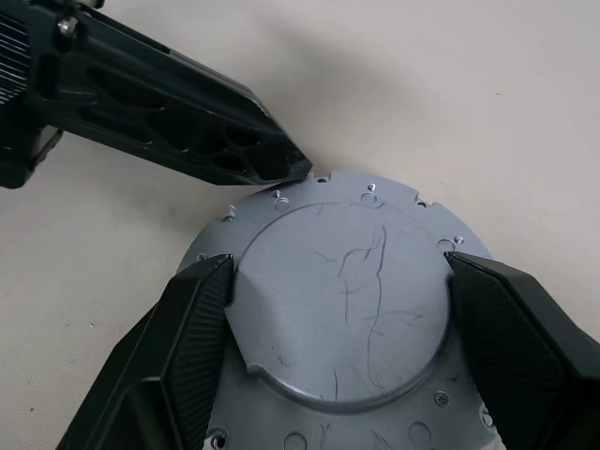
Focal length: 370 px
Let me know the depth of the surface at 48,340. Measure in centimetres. 11.8 cm.
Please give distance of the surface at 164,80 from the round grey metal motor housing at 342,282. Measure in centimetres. 6.2 cm.
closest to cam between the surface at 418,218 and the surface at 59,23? The surface at 59,23.
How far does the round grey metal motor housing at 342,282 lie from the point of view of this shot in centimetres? 9.2 cm.
